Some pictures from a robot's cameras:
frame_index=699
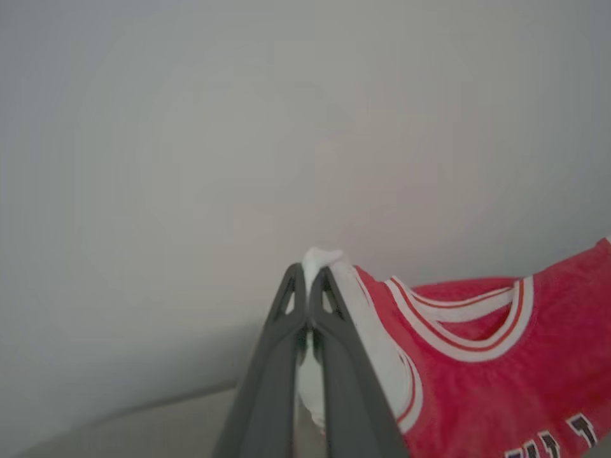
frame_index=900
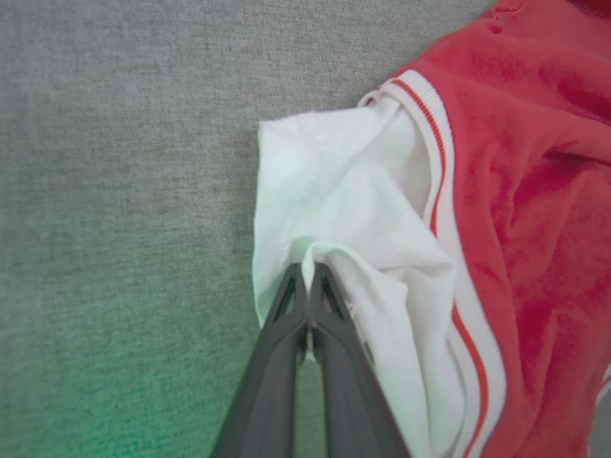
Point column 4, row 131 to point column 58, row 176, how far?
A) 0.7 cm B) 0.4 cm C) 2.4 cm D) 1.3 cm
C)
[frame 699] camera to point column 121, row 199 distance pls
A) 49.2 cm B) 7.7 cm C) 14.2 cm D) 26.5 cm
D)
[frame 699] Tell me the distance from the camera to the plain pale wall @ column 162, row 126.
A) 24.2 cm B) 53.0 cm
A)
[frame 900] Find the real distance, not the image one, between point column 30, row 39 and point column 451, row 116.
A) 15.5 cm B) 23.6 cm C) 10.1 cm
A)
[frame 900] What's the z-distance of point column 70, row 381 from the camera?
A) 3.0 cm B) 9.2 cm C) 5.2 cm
B)
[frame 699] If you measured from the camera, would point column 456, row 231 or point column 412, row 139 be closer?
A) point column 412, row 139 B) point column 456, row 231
A)
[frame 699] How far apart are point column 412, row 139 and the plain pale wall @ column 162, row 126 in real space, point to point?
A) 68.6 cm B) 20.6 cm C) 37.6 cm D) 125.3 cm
B)
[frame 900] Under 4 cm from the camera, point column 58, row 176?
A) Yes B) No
B)
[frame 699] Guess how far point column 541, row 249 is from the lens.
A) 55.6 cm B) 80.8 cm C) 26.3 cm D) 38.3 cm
D)
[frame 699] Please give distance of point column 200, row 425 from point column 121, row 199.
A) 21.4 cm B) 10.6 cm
A)
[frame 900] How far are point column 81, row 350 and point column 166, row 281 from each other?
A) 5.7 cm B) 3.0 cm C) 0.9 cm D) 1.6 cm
B)
